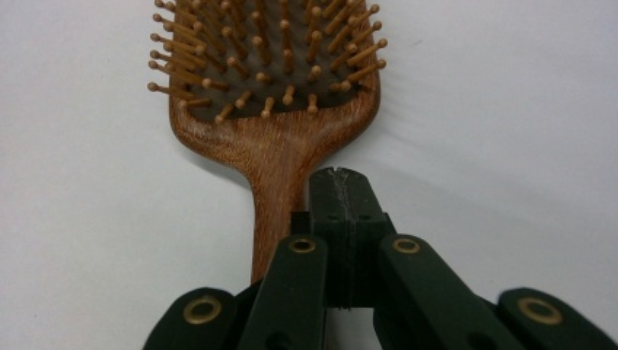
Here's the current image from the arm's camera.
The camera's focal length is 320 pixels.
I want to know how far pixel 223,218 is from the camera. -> That's 4.9 inches.
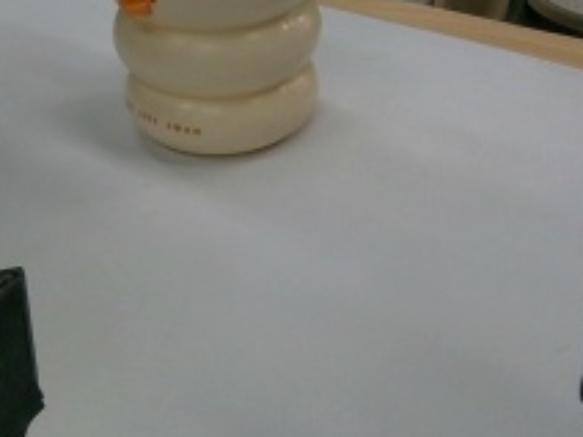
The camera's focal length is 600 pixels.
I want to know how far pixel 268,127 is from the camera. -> That's 11.7 inches.
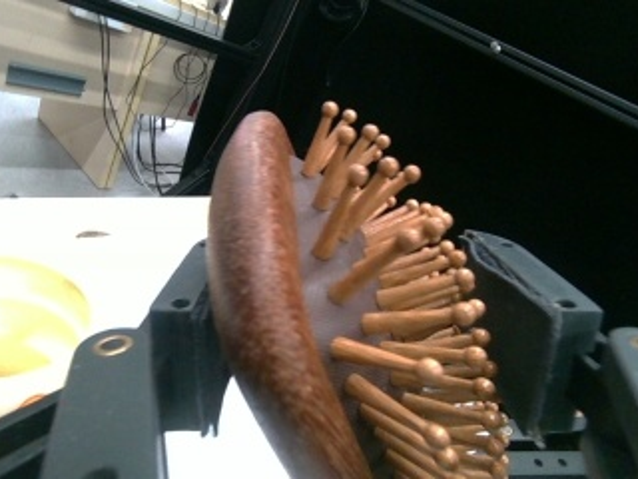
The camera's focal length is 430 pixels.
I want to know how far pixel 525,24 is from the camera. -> That's 41.1 inches.
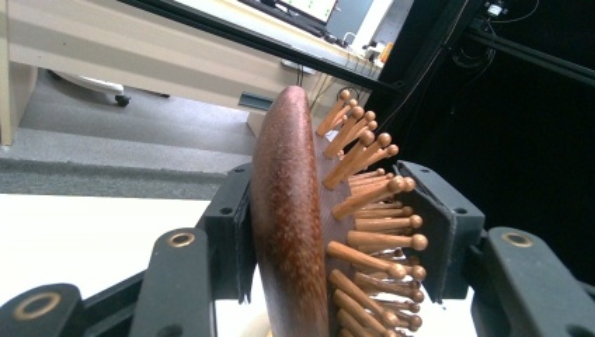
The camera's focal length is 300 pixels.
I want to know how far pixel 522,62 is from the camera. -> That's 43.5 inches.
